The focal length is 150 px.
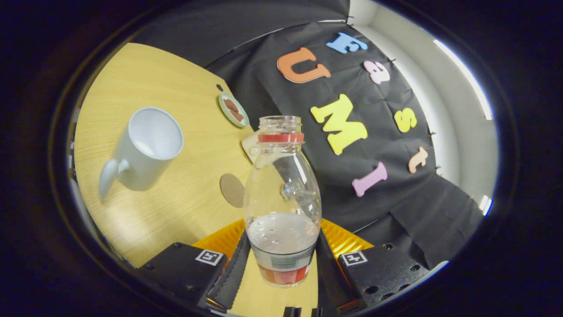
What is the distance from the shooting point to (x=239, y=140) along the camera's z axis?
23.53 inches

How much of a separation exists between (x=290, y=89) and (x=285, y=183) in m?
0.89

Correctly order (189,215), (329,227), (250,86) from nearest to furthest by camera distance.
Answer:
(329,227) < (189,215) < (250,86)

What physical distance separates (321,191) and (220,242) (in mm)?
904

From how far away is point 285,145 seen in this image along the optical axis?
9.4 cm

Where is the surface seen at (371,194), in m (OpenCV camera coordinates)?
(0.656, 0.297, 0.907)

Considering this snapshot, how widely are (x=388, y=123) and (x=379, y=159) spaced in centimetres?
31.4

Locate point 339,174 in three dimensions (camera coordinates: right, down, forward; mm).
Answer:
(374, 118, 893)

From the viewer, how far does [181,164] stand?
24.2 cm

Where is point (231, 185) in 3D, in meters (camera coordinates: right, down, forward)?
(-0.125, 0.077, 0.350)

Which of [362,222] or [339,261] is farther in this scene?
[362,222]

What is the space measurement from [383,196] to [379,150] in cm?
41.3

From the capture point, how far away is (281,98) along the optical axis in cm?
83.1

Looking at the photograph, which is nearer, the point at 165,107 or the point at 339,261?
the point at 339,261

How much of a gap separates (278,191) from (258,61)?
1060 mm

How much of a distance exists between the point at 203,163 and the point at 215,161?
5.1cm

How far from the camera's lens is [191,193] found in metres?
0.22

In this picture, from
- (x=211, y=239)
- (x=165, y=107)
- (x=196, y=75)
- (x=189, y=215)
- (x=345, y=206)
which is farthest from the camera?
(x=345, y=206)

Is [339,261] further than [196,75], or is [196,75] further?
[196,75]

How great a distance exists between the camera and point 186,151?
0.28 meters

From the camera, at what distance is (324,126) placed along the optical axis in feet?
2.79

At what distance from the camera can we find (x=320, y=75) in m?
0.80

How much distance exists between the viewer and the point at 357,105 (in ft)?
2.72
